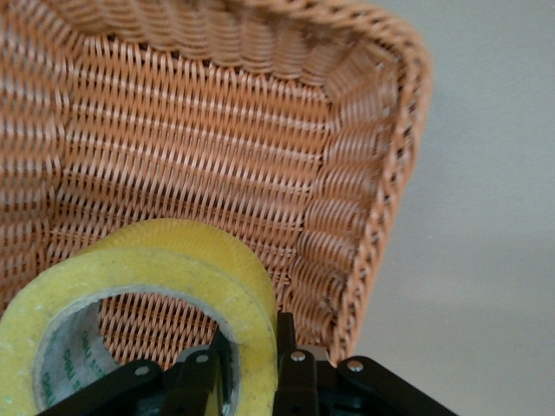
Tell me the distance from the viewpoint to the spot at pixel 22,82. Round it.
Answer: around 19 cm
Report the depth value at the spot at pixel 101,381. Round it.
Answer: around 10 cm
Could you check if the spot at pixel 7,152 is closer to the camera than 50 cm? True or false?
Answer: true
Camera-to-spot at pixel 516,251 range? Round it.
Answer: around 25 cm
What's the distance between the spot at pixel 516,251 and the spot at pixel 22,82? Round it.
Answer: around 35 cm
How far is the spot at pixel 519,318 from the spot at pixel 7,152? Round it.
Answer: around 37 cm
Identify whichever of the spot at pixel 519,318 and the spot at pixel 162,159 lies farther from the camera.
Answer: the spot at pixel 519,318
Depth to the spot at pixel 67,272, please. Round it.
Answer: around 11 cm
